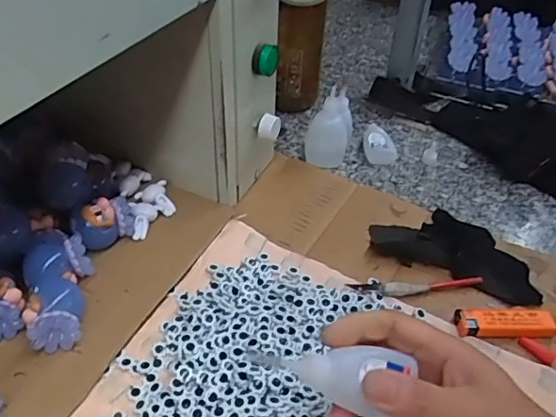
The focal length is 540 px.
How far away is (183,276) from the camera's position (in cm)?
47.3

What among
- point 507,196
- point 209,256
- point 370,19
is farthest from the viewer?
point 370,19

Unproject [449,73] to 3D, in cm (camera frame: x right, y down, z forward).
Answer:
(22.3, -17.5, 70.3)

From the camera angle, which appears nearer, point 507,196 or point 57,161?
point 57,161

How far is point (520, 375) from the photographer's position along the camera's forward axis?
1.373 ft

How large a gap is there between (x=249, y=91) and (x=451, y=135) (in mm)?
289

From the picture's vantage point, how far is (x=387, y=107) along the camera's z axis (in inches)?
27.45

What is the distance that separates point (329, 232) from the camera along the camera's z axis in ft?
1.723

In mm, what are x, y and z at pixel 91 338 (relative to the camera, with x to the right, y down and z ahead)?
(-142, 99, 413)

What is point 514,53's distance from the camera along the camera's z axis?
0.727 meters

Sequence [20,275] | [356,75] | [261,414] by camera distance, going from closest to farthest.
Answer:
[261,414] < [20,275] < [356,75]

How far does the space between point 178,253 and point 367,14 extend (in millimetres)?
605

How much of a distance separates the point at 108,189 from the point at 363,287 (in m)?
0.250

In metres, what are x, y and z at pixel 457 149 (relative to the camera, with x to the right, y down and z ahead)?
(0.212, -0.070, 0.643)

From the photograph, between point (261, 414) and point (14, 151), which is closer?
point (261, 414)

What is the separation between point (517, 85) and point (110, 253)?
0.533 m

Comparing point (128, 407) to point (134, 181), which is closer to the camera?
point (128, 407)

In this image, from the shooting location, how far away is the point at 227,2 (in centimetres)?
40.6

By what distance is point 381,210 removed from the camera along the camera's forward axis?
55.0 cm

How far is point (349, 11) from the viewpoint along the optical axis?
0.912m

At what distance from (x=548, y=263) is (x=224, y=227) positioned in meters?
0.304

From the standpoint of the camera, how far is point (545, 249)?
526mm

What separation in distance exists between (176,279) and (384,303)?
179 millimetres
